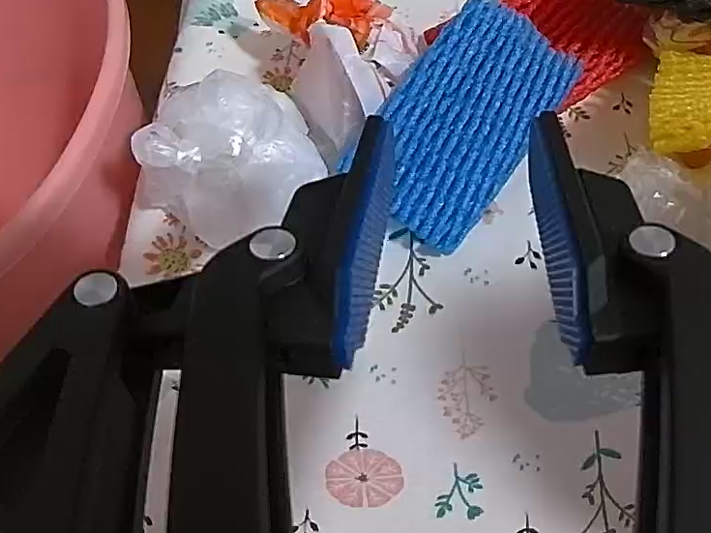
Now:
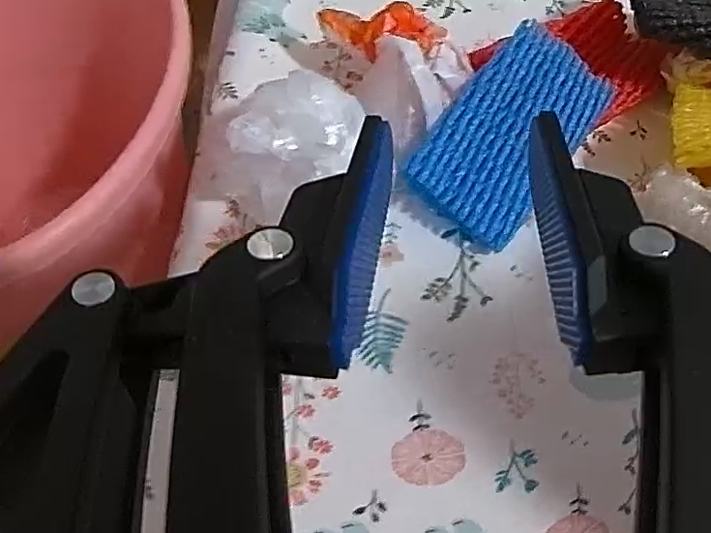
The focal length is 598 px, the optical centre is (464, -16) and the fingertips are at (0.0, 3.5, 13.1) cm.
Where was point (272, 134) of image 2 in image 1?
[175, 146]
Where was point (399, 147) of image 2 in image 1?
[341, 144]
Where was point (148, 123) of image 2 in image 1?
[79, 134]
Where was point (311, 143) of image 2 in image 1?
[214, 154]
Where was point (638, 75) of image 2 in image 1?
[620, 42]
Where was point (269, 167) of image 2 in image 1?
[181, 180]
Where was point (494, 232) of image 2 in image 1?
[441, 234]
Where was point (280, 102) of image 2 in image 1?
[186, 110]
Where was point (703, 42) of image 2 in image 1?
[685, 3]
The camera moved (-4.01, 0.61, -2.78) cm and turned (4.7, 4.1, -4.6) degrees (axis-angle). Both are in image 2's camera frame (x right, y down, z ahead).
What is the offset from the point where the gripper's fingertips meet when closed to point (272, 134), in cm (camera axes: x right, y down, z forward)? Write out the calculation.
In image 1: (175, 146)
Lens distortion: too large to triangulate
Estimated depth ≈ 17.3 cm
Right of the camera ≈ -5.9 cm
Down from the camera ≈ 4.6 cm
Offset = (right, down, depth) - fingertips = (-5.9, 4.6, 17.3) - (0.0, 3.5, 13.1) = (-5.9, 1.1, 4.2) cm
Is that point where the fingertips would close? no
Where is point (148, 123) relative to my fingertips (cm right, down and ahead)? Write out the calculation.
In image 1: (79, 134)
Lens distortion: too large to triangulate
Estimated depth ≈ 18.5 cm
Right of the camera ≈ -11.1 cm
Down from the camera ≈ 4.9 cm
Offset = (right, down, depth) - fingertips = (-11.1, 4.9, 18.5) - (0.0, 3.5, 13.1) = (-11.1, 1.4, 5.4) cm
Is that point where the fingertips would close? no
